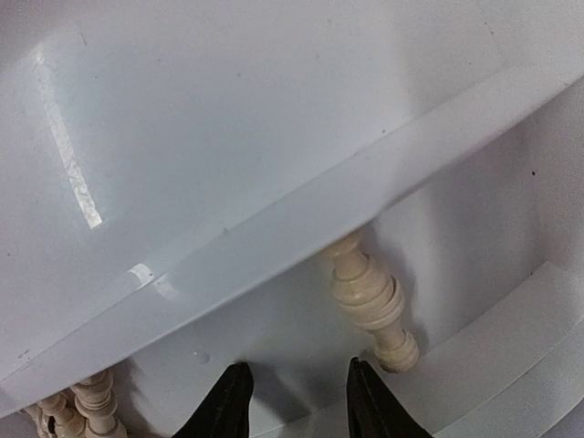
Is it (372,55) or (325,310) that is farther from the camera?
(325,310)

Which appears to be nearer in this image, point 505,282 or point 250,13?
point 250,13

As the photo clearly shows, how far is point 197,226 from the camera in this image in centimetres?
7.6

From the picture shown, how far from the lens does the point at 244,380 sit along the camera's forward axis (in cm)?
8.6

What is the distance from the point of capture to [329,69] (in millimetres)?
68

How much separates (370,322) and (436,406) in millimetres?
41

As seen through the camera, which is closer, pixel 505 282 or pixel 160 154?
pixel 160 154

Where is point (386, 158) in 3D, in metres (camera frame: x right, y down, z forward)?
(0.022, -0.014, 0.071)

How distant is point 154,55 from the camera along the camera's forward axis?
6.2 cm

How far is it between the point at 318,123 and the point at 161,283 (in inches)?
2.29

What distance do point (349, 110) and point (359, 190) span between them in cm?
2.0

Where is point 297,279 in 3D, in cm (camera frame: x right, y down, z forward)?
(0.1, 1.7, 8.4)

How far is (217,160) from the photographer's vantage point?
72 millimetres

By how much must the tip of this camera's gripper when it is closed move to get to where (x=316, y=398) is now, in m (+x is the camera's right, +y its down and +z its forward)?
(0.007, 0.014, 0.008)

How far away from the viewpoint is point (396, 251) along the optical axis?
0.085 m

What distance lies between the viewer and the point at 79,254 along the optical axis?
7.4cm

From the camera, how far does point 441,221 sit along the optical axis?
0.276 ft

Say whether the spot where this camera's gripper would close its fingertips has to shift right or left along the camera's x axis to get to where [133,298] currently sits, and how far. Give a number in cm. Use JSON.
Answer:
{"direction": "left", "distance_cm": 4.6}

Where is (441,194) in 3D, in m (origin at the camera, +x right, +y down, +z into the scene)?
(0.042, -0.006, 0.082)

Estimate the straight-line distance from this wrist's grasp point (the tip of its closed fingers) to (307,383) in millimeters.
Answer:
8

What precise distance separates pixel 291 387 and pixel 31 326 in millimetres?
97

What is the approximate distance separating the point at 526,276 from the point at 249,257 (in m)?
0.108

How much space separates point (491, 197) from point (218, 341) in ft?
0.314

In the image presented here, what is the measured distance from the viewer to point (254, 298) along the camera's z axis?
0.274 ft
